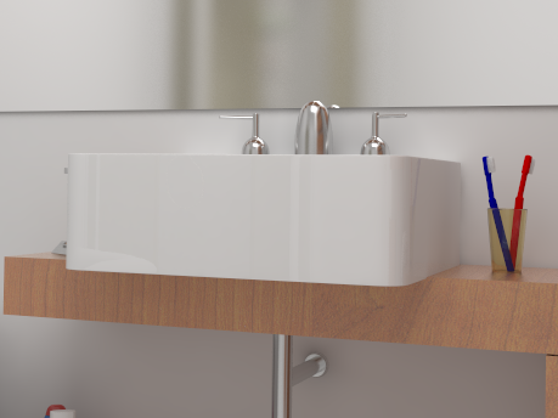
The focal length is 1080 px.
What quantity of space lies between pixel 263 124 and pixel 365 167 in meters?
0.68

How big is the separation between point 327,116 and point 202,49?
1.23ft

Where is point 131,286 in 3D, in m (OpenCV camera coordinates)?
(-0.30, 0.16, 2.17)

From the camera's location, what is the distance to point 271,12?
95.6 inches

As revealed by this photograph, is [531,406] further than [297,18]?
No

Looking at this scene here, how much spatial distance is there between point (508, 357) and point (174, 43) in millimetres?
1030

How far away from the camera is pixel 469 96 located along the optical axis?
2.28 meters

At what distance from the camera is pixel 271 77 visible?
243cm

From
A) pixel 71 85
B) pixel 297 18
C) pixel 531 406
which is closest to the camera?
pixel 531 406

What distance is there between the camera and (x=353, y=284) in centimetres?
201

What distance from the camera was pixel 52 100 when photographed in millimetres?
2623

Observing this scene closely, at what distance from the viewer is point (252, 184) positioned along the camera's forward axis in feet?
6.15

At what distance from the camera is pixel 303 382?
2.43m

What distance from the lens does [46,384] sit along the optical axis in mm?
2651

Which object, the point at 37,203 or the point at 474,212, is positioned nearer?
the point at 474,212

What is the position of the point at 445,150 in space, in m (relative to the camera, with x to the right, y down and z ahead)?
(0.35, -0.13, 2.31)

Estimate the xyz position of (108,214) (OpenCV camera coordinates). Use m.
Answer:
(-0.31, 0.01, 1.97)

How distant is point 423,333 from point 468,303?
100mm

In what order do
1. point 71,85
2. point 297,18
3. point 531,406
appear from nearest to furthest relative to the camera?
point 531,406 < point 297,18 < point 71,85

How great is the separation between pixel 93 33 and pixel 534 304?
1267 mm

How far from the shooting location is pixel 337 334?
79.8 inches

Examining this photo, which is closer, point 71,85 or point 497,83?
point 497,83

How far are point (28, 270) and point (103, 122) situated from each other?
490mm
